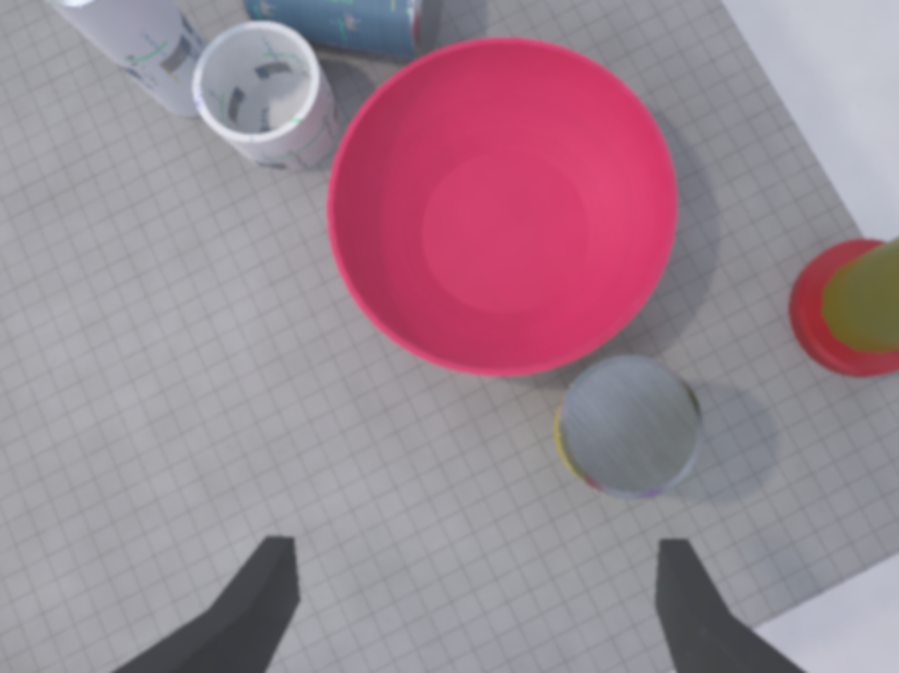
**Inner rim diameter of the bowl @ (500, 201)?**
roughly 20.5 cm

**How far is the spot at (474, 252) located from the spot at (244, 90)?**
roughly 20.2 cm

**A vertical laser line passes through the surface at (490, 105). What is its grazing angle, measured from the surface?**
roughly 47 deg

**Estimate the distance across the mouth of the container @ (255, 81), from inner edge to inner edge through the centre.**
roughly 7.2 cm

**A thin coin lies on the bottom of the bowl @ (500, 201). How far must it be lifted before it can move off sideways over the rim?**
roughly 5.8 cm

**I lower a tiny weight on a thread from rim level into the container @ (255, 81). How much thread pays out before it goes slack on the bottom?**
roughly 5.2 cm

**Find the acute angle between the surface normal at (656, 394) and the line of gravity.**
roughly 0 deg

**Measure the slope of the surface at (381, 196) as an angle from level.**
roughly 45 deg

